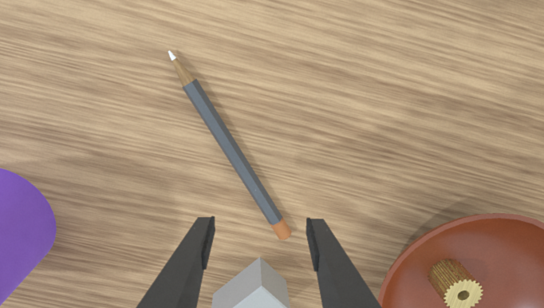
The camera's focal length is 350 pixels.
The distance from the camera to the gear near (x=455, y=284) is 8.1in.
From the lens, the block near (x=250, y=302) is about 7.7in away.
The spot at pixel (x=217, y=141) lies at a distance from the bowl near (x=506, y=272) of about 7.9in.
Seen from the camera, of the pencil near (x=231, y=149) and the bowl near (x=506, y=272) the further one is the bowl.
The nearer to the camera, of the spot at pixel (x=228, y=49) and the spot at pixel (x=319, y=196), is the spot at pixel (x=228, y=49).
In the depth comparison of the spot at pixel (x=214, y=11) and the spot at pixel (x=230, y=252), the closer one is the spot at pixel (x=214, y=11).
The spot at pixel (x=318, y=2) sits 6.8in from the camera.
